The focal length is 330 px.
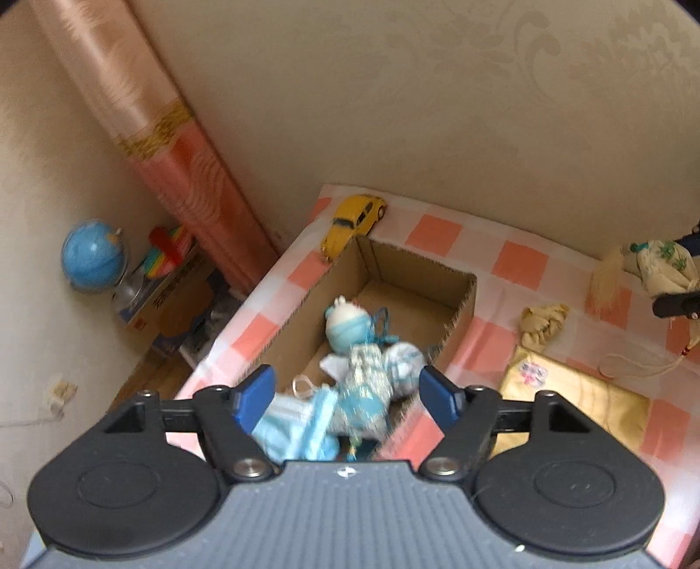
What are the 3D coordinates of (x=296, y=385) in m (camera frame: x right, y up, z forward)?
(-0.049, -0.091, 0.312)

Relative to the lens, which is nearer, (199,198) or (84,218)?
(199,198)

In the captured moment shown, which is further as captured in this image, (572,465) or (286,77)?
(286,77)

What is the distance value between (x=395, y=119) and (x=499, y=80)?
14.3 cm

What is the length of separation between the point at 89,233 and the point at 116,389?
0.663m

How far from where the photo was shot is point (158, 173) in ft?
1.894

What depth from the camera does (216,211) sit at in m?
0.707

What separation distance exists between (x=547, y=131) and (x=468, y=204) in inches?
6.00

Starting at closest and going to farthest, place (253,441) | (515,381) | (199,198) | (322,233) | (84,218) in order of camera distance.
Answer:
(253,441)
(515,381)
(322,233)
(199,198)
(84,218)

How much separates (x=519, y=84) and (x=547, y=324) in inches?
8.68

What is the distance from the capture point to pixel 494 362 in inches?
10.82

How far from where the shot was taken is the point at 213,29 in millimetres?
347

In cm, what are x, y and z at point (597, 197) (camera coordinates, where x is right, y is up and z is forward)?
(25.5, 9.7, 24.8)

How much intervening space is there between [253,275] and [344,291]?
1.938ft

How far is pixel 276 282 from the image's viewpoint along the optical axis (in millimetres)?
417

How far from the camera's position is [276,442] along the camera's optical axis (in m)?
0.228

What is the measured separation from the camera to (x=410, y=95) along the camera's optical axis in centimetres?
30.5

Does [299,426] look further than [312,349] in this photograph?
No

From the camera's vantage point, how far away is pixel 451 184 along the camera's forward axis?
0.375m

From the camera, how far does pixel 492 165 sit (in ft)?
1.026

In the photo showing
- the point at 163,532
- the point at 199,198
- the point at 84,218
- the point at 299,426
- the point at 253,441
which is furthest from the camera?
the point at 84,218

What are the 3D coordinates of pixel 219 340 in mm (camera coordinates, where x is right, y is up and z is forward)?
(-160, -60, 386)

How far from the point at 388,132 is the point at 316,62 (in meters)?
0.130
